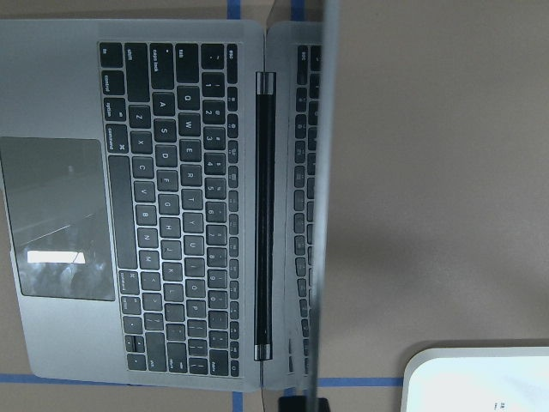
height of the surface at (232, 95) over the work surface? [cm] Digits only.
0.0

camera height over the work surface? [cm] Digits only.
29.9

